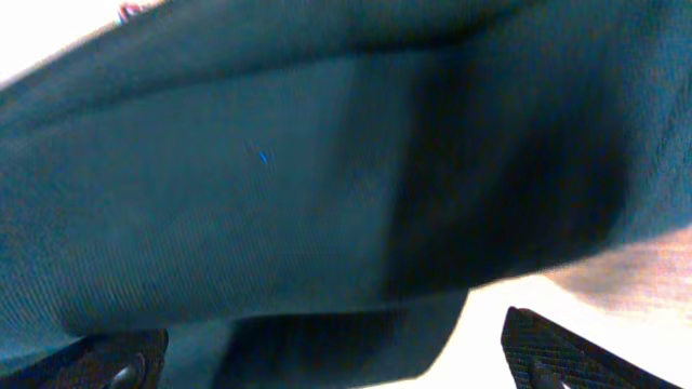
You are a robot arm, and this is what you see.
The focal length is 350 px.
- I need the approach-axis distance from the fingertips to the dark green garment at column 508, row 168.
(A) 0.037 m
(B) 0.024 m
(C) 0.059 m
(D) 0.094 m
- A
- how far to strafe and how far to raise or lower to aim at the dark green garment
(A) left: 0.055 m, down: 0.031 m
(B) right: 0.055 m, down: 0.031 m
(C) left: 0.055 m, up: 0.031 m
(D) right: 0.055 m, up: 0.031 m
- D
